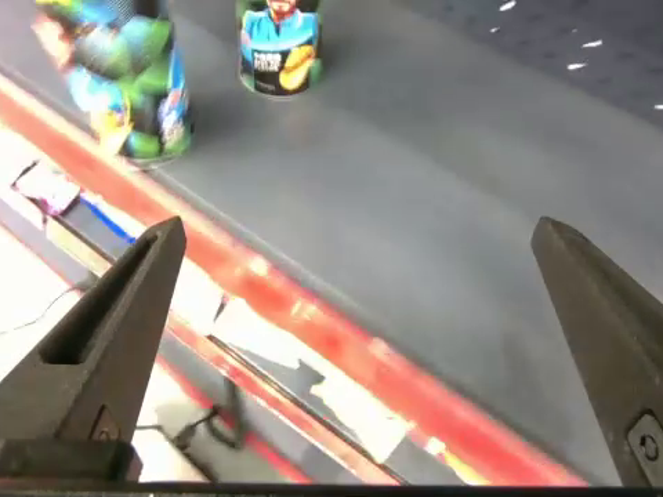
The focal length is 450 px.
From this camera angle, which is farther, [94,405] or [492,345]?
[492,345]

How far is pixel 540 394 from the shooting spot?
260 millimetres

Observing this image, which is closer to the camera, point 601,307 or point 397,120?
point 601,307

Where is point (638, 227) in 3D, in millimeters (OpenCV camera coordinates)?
(229, -16, 338)

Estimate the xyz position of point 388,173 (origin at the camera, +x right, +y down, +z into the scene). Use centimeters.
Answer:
(4.2, -5.6, 33.4)

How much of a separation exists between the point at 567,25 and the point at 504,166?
13.8cm

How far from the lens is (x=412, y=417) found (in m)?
0.275

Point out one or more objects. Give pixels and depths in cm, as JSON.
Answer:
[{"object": "back can", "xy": [282, 40], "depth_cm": 32.0}]

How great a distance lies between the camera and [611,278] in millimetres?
95

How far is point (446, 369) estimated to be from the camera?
25.9 centimetres

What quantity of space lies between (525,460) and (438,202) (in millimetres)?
171

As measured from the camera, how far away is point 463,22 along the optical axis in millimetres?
419

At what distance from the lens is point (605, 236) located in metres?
0.329

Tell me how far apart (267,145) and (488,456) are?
252 mm

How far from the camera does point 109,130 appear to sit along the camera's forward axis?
0.286m

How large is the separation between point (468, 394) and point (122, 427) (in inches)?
8.38

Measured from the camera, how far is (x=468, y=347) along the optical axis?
0.269 m

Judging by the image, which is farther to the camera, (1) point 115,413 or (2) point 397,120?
(2) point 397,120
